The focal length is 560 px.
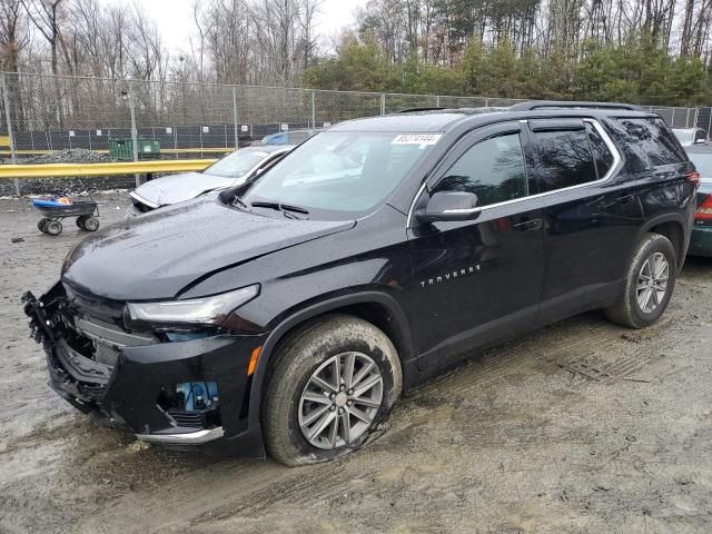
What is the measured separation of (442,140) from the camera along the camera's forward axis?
136 inches

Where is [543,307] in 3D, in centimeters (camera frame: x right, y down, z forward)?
(130, 28, 391)

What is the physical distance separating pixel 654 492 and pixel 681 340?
234 centimetres

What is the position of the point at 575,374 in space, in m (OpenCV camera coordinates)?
(1.59, 0.78, 4.09)

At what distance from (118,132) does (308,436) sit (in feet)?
47.1

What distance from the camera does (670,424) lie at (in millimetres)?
3414

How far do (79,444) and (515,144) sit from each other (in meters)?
3.27

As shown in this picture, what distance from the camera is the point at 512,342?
466 cm

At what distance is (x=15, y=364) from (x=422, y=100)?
1834 cm

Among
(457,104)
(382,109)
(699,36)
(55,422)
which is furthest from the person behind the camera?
(699,36)

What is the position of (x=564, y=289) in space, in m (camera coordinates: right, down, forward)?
(1.49, 0.16, 4.02)

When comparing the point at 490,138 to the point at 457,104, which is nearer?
the point at 490,138

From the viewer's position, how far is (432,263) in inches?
127

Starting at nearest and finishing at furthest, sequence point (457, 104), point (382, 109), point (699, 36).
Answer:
1. point (382, 109)
2. point (457, 104)
3. point (699, 36)

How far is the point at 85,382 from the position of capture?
2799mm

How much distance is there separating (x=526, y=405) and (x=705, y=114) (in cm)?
3218

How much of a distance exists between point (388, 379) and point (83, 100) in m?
14.3

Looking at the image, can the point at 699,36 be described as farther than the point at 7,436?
Yes

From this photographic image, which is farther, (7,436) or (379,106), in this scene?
(379,106)

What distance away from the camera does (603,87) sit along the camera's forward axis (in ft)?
99.8

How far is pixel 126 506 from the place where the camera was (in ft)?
8.90

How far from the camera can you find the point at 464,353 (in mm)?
3549

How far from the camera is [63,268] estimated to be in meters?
3.15
